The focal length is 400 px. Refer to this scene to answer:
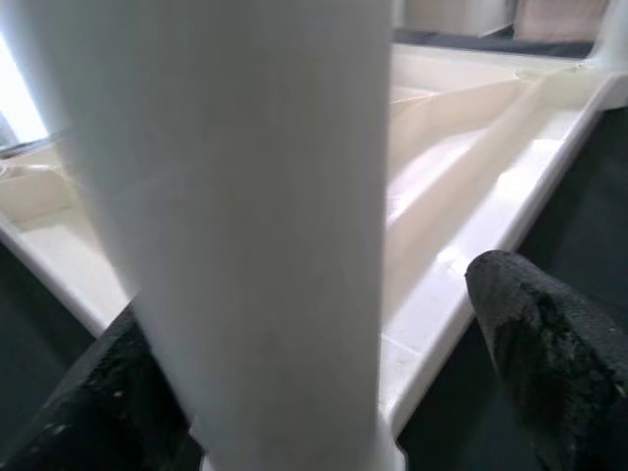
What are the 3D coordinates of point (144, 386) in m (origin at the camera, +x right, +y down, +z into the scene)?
(-0.028, 0.025, 0.065)

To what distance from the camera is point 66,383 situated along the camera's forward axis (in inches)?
2.44

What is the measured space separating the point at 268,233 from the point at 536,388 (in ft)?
0.181

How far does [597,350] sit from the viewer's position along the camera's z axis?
0.060 meters

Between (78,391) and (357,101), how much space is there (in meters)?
0.061

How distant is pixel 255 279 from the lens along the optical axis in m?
0.059

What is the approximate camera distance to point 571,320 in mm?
65

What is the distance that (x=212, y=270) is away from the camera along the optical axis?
0.191ft

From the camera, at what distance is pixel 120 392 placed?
0.205ft

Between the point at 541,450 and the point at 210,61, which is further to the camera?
the point at 541,450

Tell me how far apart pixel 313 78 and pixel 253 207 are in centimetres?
1.9

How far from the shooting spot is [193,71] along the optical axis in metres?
0.045

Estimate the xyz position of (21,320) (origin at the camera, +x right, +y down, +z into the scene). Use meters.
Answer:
(-0.172, 0.052, 0.233)

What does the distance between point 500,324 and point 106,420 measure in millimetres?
74

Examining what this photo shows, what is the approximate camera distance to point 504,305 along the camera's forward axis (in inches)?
3.17

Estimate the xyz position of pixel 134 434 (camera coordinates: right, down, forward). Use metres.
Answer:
(-0.029, 0.033, 0.065)

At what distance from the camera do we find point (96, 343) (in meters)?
0.067
